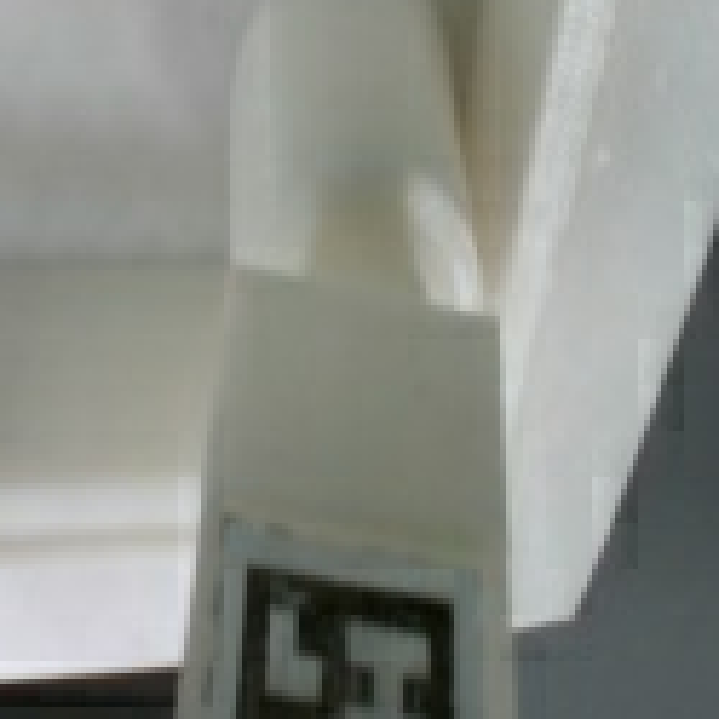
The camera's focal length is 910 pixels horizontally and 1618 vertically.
In the depth comparison of the point at [353, 451] and the point at [140, 347], the closer one is the point at [353, 451].
Measured point to point, the point at [123, 20] and the point at [244, 704] are 0.067 m apart.
Measured from the camera, the point at [244, 704] is 0.084 m away.
Comparing the point at [238, 301] and the point at [618, 238], the more distant object is the point at [618, 238].
Looking through the camera, the point at [123, 20] is about 0.127 m away.
As far as I can tell, the point at [146, 578] is 0.142 m from the camera.
The estimated distance from the point at [353, 451] to the point at [618, 238] is 0.045 m.
